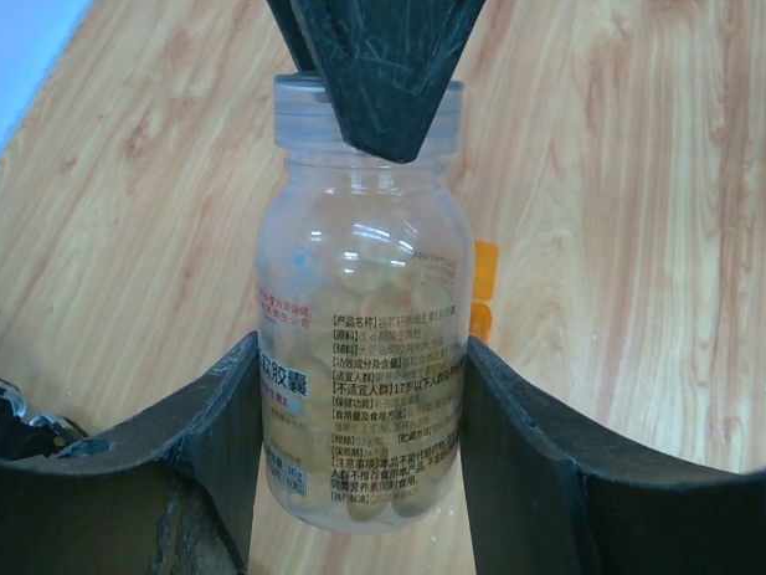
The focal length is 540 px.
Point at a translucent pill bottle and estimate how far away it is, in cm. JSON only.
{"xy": [366, 242], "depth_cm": 10.2}
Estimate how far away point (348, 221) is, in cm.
10.2
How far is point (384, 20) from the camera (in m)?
0.082
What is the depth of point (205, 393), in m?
0.098
